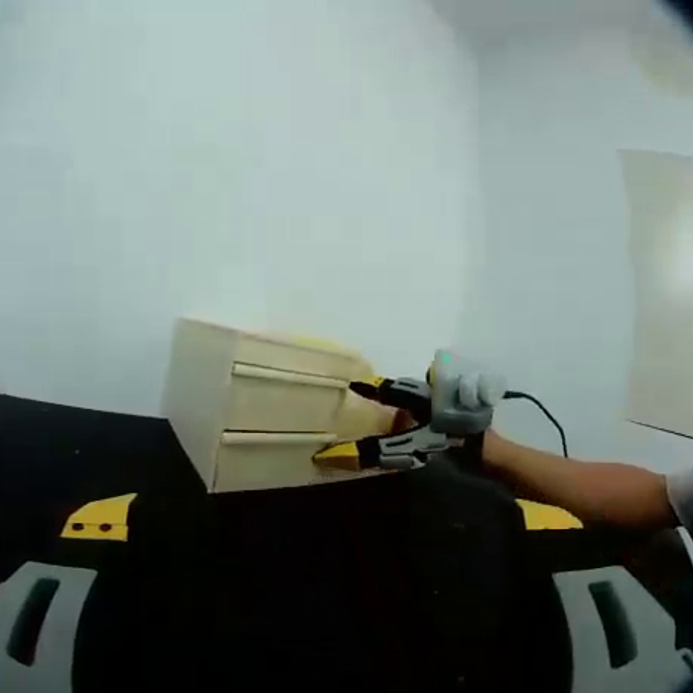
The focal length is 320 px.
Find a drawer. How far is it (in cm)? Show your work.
Location: (269, 399)
Edge pixels: (281, 430), (290, 372)
Apparent size = sqrt((290 - 281)**2 + (430 - 372)**2) = 59 px
Actual size ~ 5.6 cm
Depth = focal length * actual size / apparent size = 320 * 5.6 / 59 = 30.4 cm
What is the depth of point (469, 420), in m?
0.277
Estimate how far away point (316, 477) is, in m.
0.331
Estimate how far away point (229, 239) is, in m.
0.432
